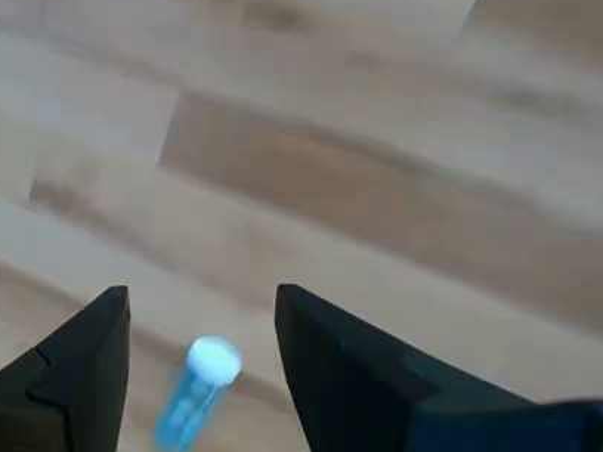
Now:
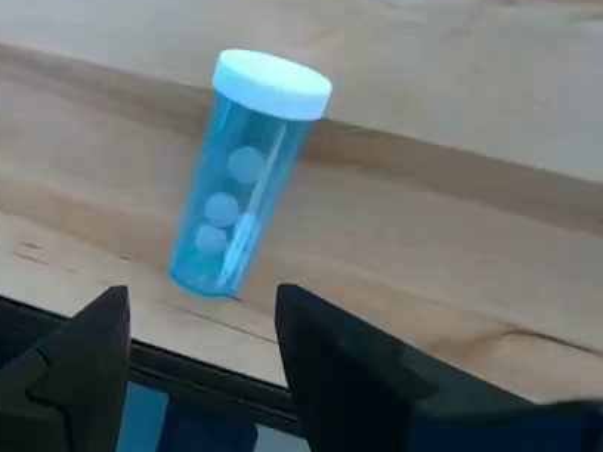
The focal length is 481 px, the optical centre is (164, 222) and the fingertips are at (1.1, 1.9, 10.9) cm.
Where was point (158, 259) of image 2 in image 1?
[148, 424]
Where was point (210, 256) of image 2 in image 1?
[175, 432]
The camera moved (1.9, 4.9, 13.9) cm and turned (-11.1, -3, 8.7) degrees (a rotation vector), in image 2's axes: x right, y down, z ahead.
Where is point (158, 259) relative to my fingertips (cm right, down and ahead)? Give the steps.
Same point in image 1: (148, 424)
Lens distortion: small
Corrected for the turn = (148, 424) rotated by (11.1, 3, -8.7) degrees = (196, 320)
Parallax in y = 320 − 259 = 61 px
Pixels from centre = 320 − 222 = 98 px
Depth = (focal length × move down − pixels from centre × move ahead) / parallax = (481 × 4.9 − 98 × 13.9) / 61 = (2356.9 − 1362.2) / 61 = 994.7 / 61 = 16.3 cm
Right of the camera = (x − centre x) × depth / focal length = (158 − 164) × 16.3 / 481 = -0.2 cm
Down from the camera = (y − centre y) × depth / focal length = (259 − 222) × 16.3 / 481 = 1.3 cm
Offset = (right, down, depth) − fingertips = (-0.2, 1.3, 16.3) − (1.1, 1.9, 10.9) = (-1.3, -0.6, 5.4) cm
Is that point where the fingertips would close? no
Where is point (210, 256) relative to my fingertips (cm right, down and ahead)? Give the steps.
Same point in image 1: (175, 432)
Lens distortion: small
Corrected for the turn = (175, 432) rotated by (11.1, 3, -8.7) degrees = (222, 324)
Parallax in y = 324 − 256 = 68 px
Pixels from centre = 324 − 222 = 102 px
Depth = (focal length × move down − pixels from centre × move ahead) / parallax = (481 × 4.9 − 102 × 13.9) / 68 = (2356.9 − 1417.8) / 68 = 939.1 / 68 = 13.8 cm
Right of the camera = (x − centre x) × depth / focal length = (210 − 164) × 13.8 / 481 = 1.3 cm
Down from the camera = (y − centre y) × depth / focal length = (256 − 222) × 13.8 / 481 = 1.0 cm
Offset = (right, down, depth) − fingertips = (1.3, 1.0, 13.8) − (1.1, 1.9, 10.9) = (0.2, -0.9, 2.9) cm
Is that point where the fingertips would close? no
